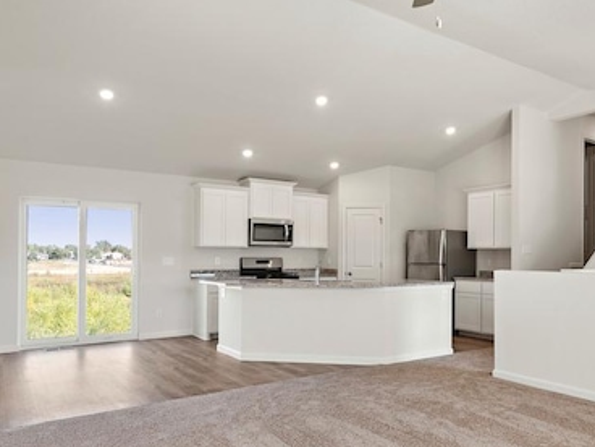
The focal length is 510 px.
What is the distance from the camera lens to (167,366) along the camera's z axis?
214 inches

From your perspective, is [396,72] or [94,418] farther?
[396,72]

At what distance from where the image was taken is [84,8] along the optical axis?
389 centimetres

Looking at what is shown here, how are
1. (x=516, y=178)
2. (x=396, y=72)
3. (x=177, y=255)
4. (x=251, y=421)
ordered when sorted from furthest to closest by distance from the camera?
(x=177, y=255)
(x=516, y=178)
(x=396, y=72)
(x=251, y=421)

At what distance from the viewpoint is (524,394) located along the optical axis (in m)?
4.17

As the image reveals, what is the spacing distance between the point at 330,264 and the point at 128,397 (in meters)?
4.64

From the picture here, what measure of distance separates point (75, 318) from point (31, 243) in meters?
1.08

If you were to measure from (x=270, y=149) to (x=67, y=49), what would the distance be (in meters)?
2.96

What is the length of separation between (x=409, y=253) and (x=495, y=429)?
4.63 metres

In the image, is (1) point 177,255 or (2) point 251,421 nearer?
(2) point 251,421

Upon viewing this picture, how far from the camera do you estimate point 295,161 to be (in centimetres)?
736

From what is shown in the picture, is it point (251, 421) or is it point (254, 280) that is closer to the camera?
point (251, 421)

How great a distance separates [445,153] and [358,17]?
385 centimetres

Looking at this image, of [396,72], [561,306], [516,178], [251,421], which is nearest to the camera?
[251,421]

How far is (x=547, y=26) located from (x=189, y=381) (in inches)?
167

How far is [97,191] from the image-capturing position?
6980mm

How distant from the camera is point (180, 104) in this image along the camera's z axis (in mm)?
5514

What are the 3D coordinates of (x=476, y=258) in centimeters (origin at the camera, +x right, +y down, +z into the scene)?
(285, 55, 788)

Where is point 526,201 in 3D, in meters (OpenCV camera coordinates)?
(2.82, -0.27, 6.05)

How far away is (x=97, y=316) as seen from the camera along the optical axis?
698cm

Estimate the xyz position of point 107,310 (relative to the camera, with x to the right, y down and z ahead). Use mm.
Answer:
(-2488, 1151, 7027)

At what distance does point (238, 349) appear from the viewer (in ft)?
18.9

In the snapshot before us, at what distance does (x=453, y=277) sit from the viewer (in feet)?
24.7
